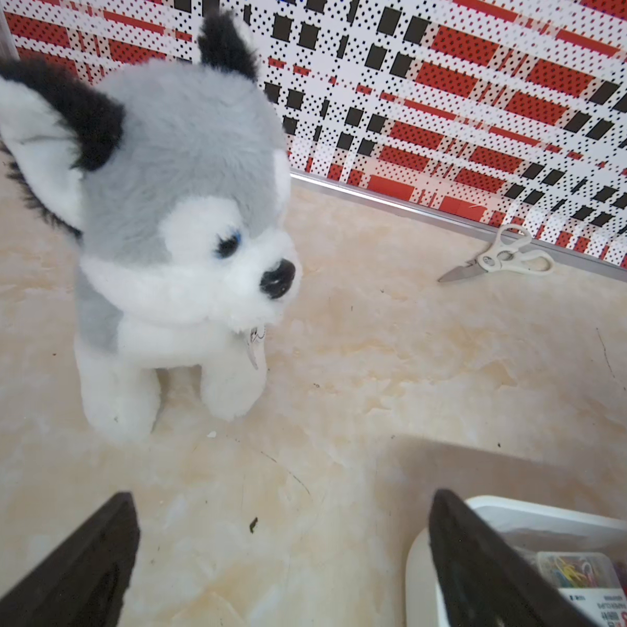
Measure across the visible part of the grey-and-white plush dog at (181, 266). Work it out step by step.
Actual span ≈ 21.9 cm
Endpoints: (114, 72), (234, 417)
Span in pixels = sqrt((234 - 114)^2 + (417 - 72)^2) = 365 px
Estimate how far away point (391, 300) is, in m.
0.39
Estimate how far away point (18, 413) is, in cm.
26.0
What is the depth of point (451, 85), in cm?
41.3
